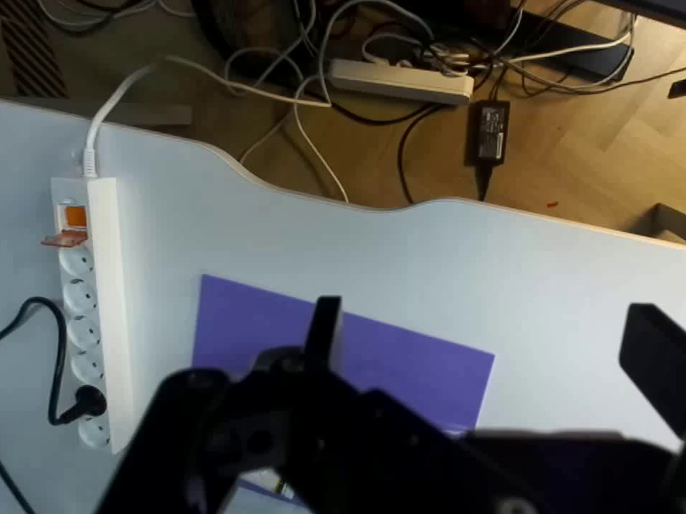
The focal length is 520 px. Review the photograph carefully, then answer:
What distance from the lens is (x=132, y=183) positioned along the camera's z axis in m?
0.541

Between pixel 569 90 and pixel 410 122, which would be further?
pixel 410 122

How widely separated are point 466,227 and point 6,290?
0.524 metres

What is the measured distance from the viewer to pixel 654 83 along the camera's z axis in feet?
3.735

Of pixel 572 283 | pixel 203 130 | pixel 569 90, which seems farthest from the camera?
pixel 203 130

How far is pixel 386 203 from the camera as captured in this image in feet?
4.461

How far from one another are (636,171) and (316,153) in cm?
79.0

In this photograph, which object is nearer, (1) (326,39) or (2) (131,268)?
(2) (131,268)

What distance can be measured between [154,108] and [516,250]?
47.11 inches

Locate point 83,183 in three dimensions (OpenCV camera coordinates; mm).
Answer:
(-241, -69, 515)

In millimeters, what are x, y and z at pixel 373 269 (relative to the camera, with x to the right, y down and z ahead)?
(30, 12, 500)

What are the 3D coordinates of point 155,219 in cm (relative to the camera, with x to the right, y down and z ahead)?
(-18.7, -3.8, 54.6)

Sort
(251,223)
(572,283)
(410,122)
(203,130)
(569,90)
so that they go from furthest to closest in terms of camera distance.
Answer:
(203,130)
(410,122)
(569,90)
(251,223)
(572,283)

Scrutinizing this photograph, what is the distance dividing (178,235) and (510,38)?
92.2 centimetres

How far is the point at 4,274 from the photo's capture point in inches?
24.63

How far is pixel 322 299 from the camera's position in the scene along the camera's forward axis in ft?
0.497

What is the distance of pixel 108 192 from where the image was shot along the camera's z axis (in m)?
0.535

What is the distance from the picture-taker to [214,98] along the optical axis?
1.422 m

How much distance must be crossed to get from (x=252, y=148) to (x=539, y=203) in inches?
29.75

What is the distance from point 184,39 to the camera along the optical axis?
4.640ft

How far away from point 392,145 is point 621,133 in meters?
0.544

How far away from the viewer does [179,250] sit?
0.549 meters

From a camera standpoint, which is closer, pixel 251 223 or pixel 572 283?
pixel 572 283
